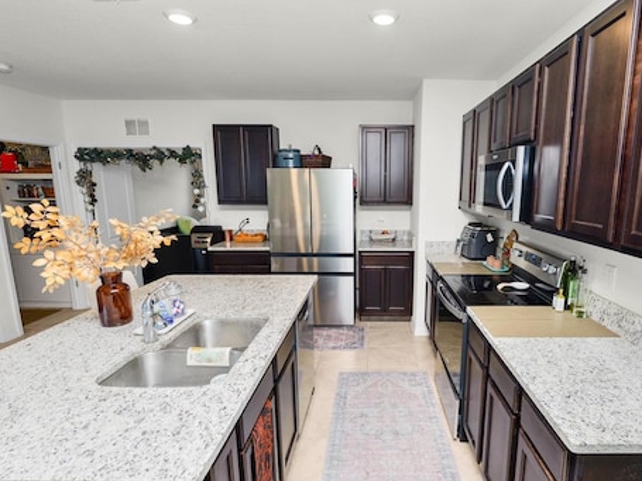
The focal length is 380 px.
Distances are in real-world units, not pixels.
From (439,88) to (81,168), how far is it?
14.0 ft

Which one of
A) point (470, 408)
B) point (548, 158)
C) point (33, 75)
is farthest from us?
point (33, 75)

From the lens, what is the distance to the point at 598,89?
4.24 feet

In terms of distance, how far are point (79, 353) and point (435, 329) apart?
7.69ft

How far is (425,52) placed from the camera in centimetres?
278

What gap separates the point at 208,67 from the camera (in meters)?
3.39

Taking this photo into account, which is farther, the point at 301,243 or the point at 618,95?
the point at 301,243

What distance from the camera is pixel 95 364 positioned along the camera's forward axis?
5.07 feet

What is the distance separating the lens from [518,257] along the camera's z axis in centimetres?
268

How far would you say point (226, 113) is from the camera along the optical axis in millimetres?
4723

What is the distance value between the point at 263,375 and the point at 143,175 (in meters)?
4.62

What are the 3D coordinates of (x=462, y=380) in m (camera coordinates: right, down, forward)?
(0.84, 0.82, 2.10)

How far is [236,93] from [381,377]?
10.9ft

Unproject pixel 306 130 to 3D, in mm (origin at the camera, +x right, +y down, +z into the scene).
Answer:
(-127, -1308, 4657)

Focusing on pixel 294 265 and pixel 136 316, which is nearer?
pixel 136 316

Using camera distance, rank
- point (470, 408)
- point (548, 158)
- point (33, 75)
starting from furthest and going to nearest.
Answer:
point (33, 75) → point (470, 408) → point (548, 158)

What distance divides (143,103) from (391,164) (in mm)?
2986

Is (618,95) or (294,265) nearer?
(618,95)

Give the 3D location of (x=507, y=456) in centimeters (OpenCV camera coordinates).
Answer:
(77, 89, 143)

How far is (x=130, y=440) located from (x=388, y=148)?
372cm

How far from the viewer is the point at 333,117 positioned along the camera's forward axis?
459 cm

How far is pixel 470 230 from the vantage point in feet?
10.6

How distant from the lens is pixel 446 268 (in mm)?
2971
